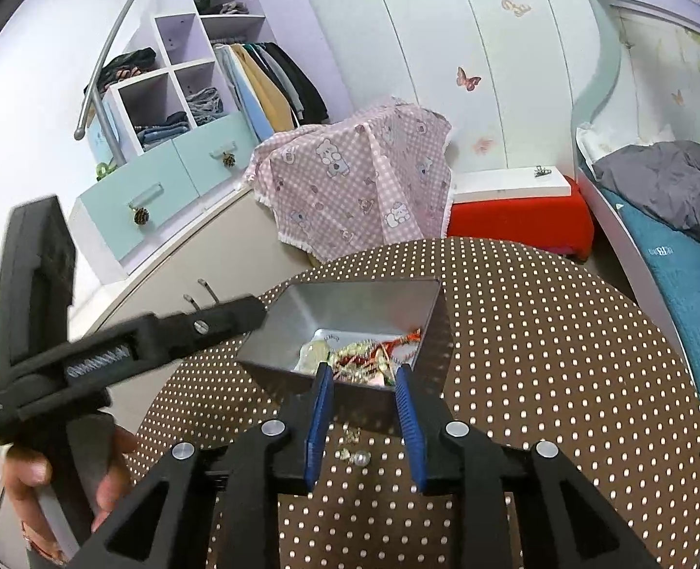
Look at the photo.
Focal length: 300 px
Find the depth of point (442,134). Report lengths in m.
Approximately 1.196 metres
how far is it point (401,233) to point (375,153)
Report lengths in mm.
Approximately 249 millimetres
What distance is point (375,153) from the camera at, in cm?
Approximately 81.5 centimetres
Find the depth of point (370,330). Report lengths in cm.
Approximately 27.3 centimetres
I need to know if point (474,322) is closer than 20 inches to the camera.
Yes
